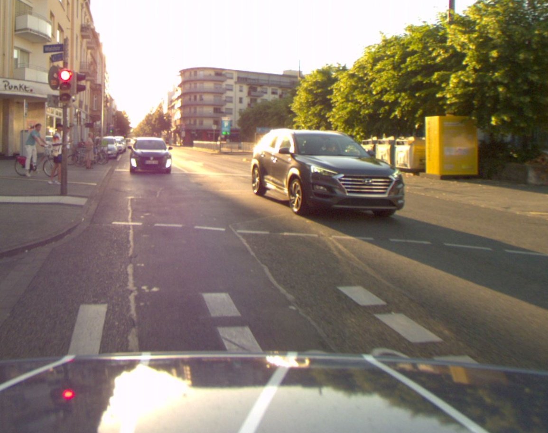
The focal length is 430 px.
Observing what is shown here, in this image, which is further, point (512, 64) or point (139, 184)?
point (512, 64)

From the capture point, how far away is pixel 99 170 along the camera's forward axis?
1813 cm

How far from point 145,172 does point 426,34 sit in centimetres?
1362

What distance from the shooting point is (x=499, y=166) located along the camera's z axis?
61.5 ft

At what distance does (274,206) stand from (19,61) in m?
20.5

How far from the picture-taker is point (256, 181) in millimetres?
10944

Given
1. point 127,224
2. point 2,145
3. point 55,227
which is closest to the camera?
point 55,227

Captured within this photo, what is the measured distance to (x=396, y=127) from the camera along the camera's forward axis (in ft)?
83.5

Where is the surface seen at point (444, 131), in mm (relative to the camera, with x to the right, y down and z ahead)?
(6110, -3391, 18774)

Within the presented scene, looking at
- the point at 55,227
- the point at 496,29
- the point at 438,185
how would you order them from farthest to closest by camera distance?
the point at 438,185
the point at 496,29
the point at 55,227

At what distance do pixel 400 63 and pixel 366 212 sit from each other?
15.5 metres

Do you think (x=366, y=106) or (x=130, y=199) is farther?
(x=366, y=106)

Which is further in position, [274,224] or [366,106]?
[366,106]

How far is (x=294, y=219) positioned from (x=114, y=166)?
15246 mm

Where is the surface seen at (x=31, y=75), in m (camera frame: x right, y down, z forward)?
(-13.61, -7.75, 21.03)

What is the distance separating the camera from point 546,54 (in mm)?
15956

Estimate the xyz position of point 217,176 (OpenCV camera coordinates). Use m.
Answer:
(-2.40, -1.57, 17.60)

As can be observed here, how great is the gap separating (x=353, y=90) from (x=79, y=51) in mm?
27861

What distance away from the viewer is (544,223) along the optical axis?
11.7m

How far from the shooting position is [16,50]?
70.9ft

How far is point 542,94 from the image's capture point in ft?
55.3

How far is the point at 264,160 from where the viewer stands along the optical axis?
412 inches

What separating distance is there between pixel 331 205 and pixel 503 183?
12389 mm
